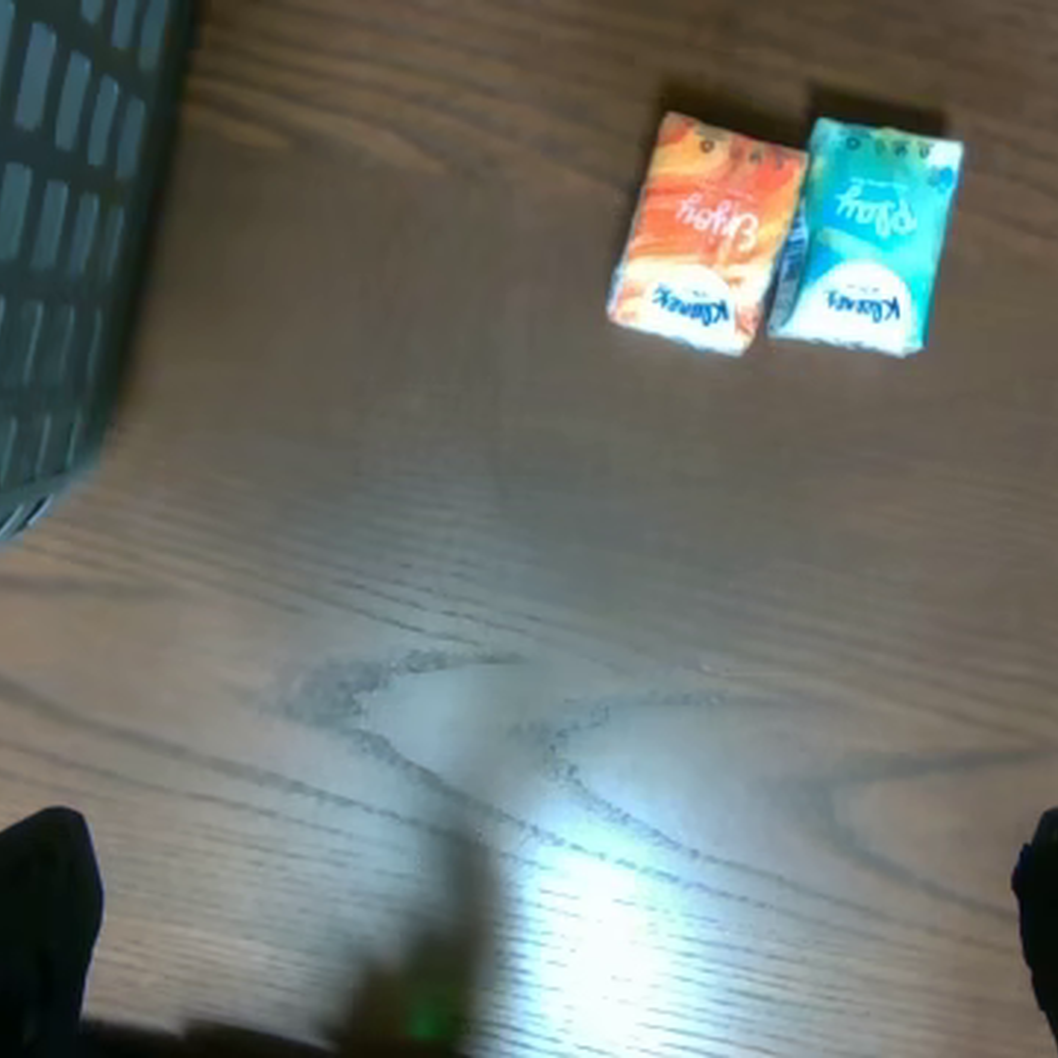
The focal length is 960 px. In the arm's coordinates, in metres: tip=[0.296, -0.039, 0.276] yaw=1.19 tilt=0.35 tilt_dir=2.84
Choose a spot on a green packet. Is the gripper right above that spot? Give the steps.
Green packet: at (865, 245)
Going straight down, the gripper lands at: (565, 537)
Offset right in the image ≈ 0.102 m
Offset up in the image ≈ 0.108 m
Image right, in the arm's axes = (cos(yaw), sin(yaw)) = (cos(1.19), sin(1.19)) = (0.372, 0.928)
Image up, in the arm's axes = (-sin(yaw), cos(yaw)) = (-0.928, 0.372)
Move = offset right × image right + offset up × image up = 0.102 × (0.372, 0.928) + 0.108 × (-0.928, 0.372) = (-0.062, 0.135) m
Goal = tip + move = (0.296, -0.039) + (-0.062, 0.135) = (0.234, 0.096) m
Length of the move = √((-0.062)² + 0.135²) = 0.149 m
Lined up (within 0.02 m)? 0.149 ≥ 0.02, so no
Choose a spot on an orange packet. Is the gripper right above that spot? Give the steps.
Orange packet: at (712, 216)
Going straight down, the gripper lands at: (565, 537)
Offset right in the image ≈ 0.051 m
Offset up in the image ≈ 0.118 m
Image right, in the arm's axes = (cos(yaw), sin(yaw)) = (cos(1.19), sin(1.19)) = (0.372, 0.928)
Image up, in the arm's axes = (-sin(yaw), cos(yaw)) = (-0.928, 0.372)
Move = offset right × image right + offset up × image up = 0.051 × (0.372, 0.928) + 0.118 × (-0.928, 0.372) = (-0.091, 0.091) m
Goal = tip + move = (0.296, -0.039) + (-0.091, 0.091) = (0.205, 0.052) m
Length of the move = √((-0.091)² + 0.091²) = 0.129 m
Lined up (within 0.02 m)? 0.129 ≥ 0.02, so no
